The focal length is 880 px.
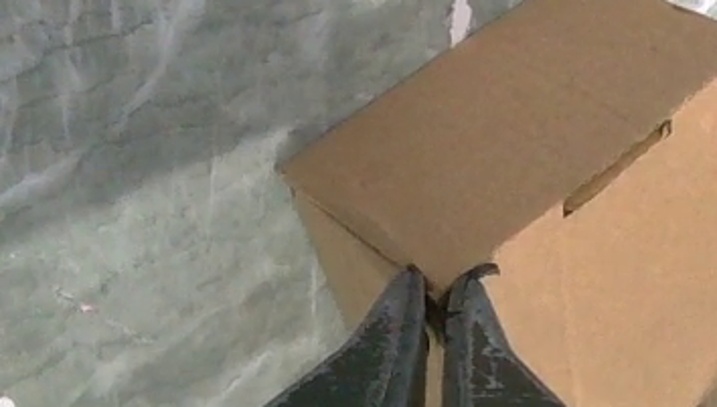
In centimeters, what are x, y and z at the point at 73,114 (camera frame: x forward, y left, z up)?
(14.8, 4.5, 1.4)

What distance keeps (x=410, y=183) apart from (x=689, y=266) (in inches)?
2.97

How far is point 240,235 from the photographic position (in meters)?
0.180

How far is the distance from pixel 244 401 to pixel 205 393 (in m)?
0.012

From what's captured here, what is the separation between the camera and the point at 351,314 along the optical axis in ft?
0.656

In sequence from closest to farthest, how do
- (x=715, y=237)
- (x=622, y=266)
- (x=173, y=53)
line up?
(x=173, y=53) → (x=622, y=266) → (x=715, y=237)

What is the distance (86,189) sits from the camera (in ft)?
0.510

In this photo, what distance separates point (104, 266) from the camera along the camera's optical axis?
164 mm

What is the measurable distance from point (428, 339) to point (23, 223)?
2.76 inches

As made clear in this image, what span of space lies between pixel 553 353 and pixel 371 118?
0.199ft

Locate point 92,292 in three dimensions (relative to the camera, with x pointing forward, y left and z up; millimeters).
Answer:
(165, 47, -16)

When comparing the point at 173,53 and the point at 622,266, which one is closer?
the point at 173,53

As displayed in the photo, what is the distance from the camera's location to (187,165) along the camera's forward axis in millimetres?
165

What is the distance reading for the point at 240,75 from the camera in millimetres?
163

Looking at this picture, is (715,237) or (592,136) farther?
(715,237)

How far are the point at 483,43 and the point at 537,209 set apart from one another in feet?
0.166

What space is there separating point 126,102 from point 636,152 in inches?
3.60

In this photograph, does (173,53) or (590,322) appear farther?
(590,322)

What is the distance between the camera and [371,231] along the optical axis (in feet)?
0.523

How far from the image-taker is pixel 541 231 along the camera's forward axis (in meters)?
0.153

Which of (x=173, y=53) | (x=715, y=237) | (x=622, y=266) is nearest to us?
(x=173, y=53)

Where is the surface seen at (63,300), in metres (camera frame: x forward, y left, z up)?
(0.163, 0.051, -0.017)

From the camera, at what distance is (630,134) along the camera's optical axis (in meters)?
0.159
